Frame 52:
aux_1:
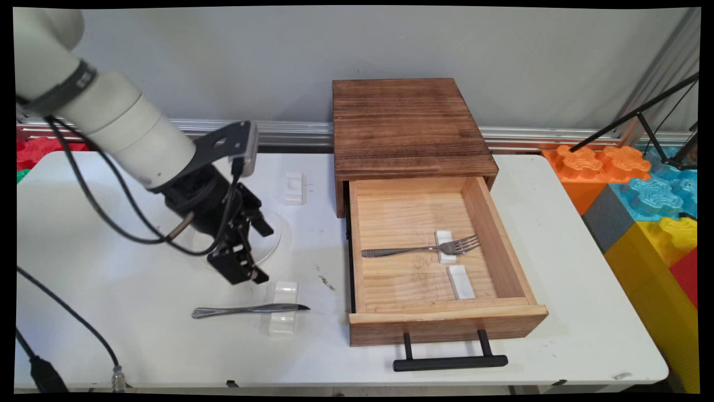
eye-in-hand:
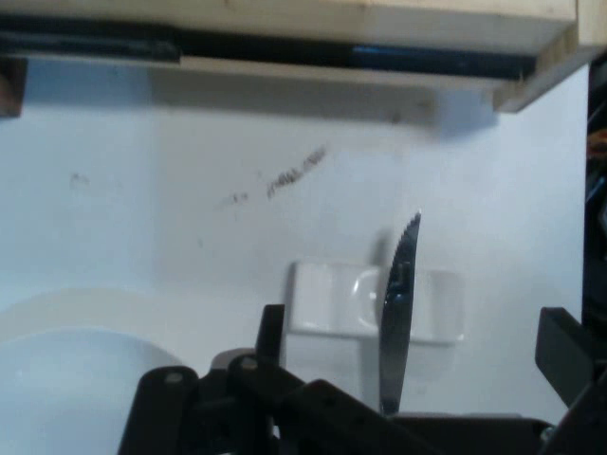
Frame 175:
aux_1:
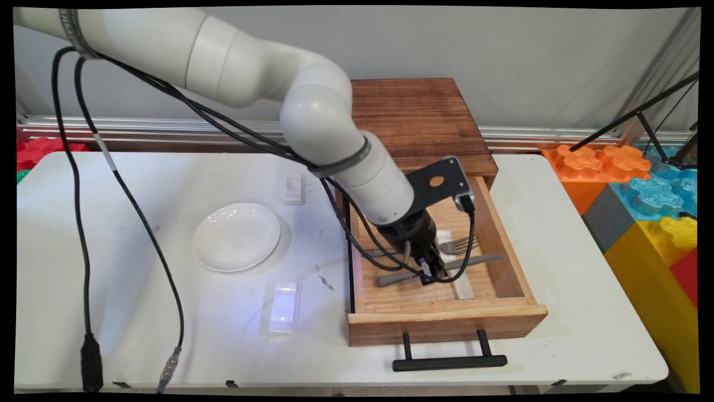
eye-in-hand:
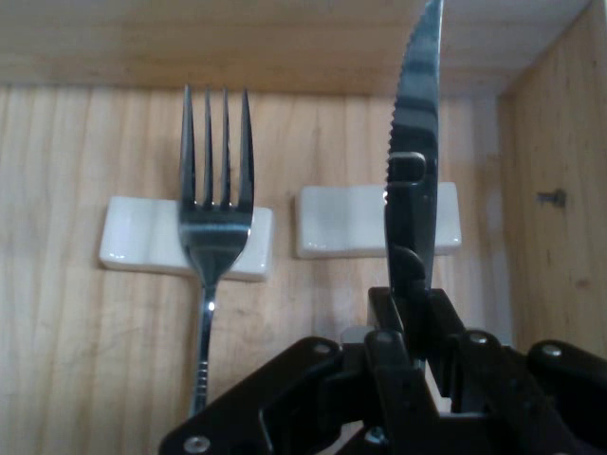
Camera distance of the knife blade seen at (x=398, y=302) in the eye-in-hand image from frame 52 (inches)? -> 13.2
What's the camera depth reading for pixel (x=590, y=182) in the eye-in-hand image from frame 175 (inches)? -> 8.4
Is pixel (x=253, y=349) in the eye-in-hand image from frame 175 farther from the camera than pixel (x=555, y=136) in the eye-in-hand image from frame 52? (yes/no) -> no
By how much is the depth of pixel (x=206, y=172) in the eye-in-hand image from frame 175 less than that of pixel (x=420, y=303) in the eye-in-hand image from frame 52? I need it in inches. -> 3.8
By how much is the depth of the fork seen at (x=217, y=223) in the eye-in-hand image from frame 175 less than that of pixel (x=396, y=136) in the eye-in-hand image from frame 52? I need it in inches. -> 4.9
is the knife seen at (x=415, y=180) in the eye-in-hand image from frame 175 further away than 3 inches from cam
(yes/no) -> yes
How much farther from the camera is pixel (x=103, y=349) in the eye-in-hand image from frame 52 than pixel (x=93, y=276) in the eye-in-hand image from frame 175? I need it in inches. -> 2.6
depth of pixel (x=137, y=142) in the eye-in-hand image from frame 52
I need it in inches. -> 14.2
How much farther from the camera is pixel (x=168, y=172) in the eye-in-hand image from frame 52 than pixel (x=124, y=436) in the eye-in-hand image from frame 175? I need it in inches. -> 4.4
